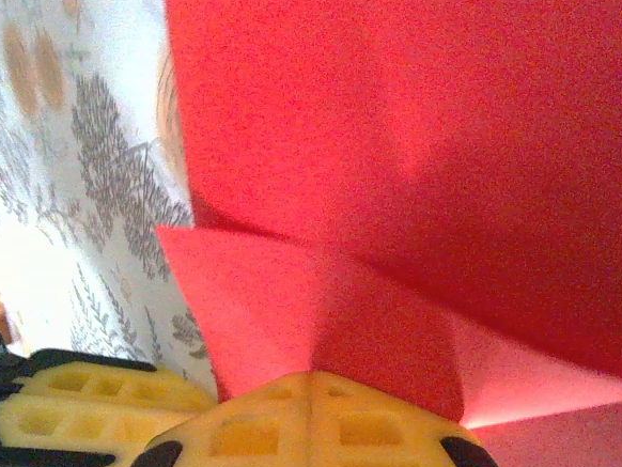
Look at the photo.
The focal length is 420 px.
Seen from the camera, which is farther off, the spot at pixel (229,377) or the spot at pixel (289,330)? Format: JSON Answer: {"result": "spot at pixel (229,377)"}
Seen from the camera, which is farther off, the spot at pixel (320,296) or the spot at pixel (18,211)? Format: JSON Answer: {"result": "spot at pixel (18,211)"}
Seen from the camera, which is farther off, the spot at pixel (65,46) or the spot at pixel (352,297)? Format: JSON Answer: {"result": "spot at pixel (65,46)"}
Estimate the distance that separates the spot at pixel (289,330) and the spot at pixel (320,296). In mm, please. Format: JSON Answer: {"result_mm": 15}
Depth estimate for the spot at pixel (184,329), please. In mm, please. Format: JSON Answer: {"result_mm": 135}
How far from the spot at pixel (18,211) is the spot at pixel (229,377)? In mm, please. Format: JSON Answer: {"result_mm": 228}
